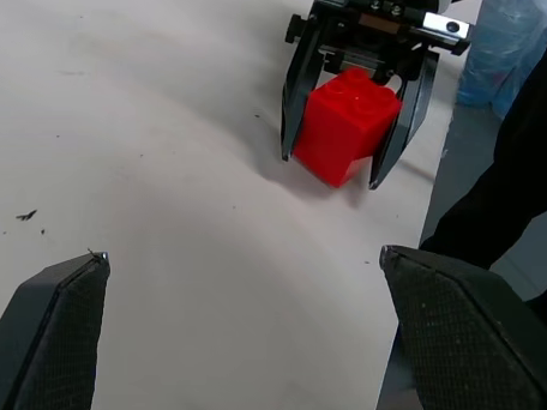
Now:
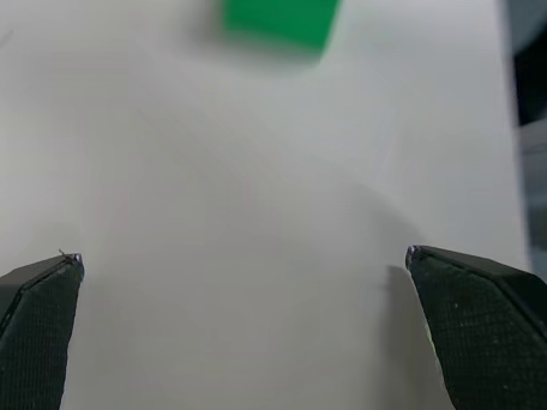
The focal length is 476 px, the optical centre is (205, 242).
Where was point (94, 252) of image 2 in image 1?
hidden
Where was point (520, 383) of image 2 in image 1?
on the gripper
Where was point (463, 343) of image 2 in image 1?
on the gripper
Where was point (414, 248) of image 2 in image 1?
on the gripper
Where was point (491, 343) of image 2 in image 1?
on the gripper
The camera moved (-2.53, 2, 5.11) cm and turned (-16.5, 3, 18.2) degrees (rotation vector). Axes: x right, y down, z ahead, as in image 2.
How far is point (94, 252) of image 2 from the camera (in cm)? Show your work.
Match in image 1: hidden, so can't triangulate
Depth ≈ 11.3 cm
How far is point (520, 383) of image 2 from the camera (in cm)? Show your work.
Match in image 1: it moves with the camera, so can't triangulate
Depth ≈ 6.7 cm
